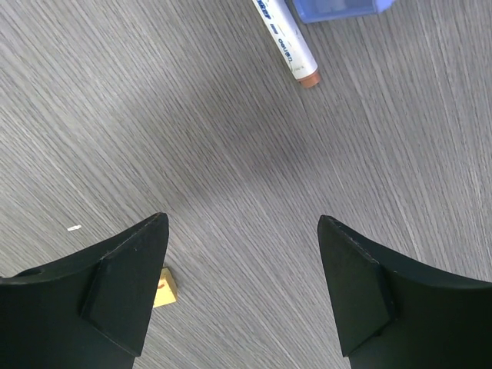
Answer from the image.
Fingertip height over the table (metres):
0.04
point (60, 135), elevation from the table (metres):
0.00
